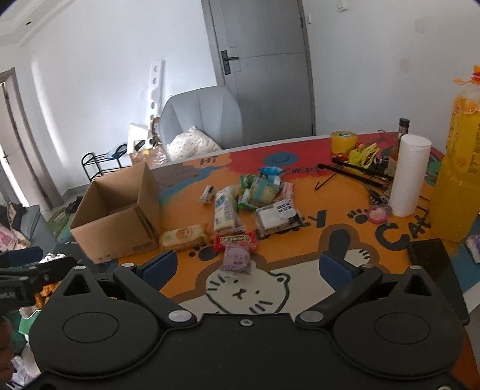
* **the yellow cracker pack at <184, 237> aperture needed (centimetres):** 4
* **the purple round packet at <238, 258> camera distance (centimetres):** 32
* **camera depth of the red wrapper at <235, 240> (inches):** 14
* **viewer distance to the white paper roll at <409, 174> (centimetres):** 30
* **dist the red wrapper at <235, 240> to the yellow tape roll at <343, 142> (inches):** 16
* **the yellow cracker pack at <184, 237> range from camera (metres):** 0.37
